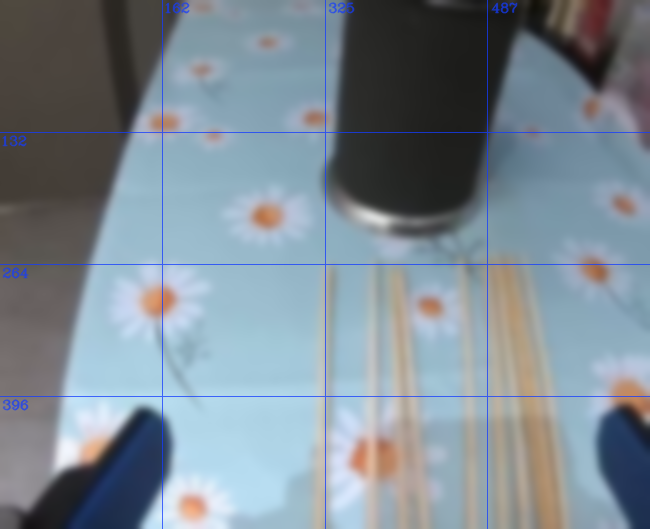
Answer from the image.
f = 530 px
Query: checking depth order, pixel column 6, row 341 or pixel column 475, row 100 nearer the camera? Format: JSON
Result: {"answer": "pixel column 475, row 100"}
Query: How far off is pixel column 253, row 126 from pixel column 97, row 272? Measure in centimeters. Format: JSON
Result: {"answer_cm": 19.7}
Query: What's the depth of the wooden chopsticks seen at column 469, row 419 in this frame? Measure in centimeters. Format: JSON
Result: {"answer_cm": 26.1}
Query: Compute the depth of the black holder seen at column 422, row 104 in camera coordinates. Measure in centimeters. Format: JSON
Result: {"answer_cm": 29.3}
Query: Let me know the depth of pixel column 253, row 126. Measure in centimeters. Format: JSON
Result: {"answer_cm": 45.0}
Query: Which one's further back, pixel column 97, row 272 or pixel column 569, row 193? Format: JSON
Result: {"answer": "pixel column 569, row 193"}
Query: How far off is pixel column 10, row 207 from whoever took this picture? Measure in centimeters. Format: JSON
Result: {"answer_cm": 166.4}
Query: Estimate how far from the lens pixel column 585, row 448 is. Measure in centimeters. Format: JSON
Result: {"answer_cm": 24.9}
